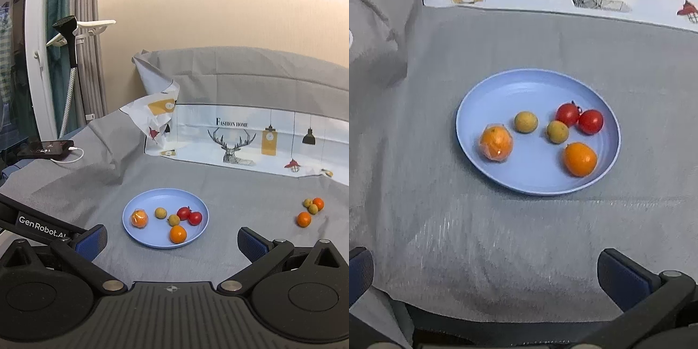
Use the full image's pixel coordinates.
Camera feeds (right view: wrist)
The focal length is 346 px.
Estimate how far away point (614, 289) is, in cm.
12.6
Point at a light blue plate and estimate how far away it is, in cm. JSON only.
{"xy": [493, 89], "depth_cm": 44.1}
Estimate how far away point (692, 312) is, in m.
0.078
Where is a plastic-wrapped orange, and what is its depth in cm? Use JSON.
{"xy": [496, 143], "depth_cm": 36.6}
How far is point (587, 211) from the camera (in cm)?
35.6
